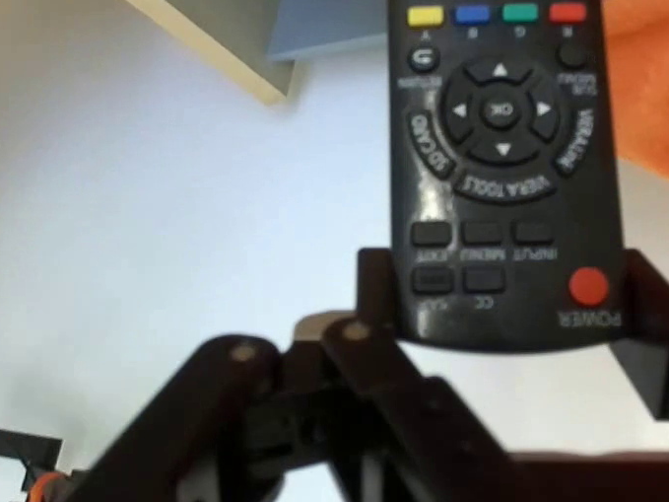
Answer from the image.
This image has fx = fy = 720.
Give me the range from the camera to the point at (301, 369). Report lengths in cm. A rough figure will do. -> 12 centimetres, roughly.
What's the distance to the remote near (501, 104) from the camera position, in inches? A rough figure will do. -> About 6 inches.
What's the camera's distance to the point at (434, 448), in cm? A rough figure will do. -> Maybe 9 centimetres.
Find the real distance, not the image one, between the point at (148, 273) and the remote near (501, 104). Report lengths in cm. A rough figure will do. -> They're about 63 centimetres apart.
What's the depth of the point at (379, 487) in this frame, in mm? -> Approximately 105 millimetres.
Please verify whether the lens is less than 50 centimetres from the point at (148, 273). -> no
